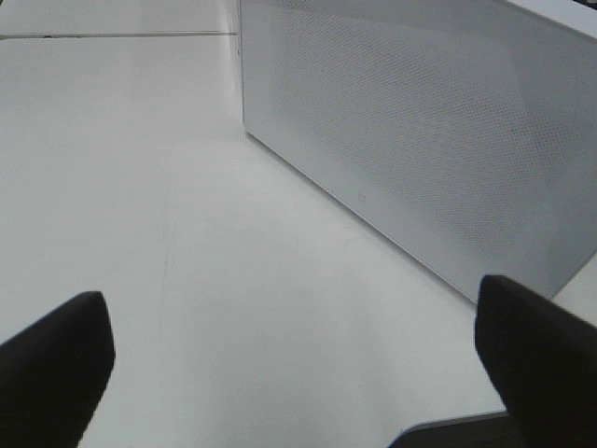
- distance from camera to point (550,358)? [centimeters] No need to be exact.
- 9 cm
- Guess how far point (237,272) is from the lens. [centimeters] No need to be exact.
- 42 cm
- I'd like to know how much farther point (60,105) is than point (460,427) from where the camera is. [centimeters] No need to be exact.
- 22 cm
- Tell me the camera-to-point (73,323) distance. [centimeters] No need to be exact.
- 10 cm
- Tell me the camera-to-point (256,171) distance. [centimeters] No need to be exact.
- 51 cm
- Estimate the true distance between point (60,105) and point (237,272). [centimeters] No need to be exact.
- 33 cm
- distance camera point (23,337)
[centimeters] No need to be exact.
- 9 cm
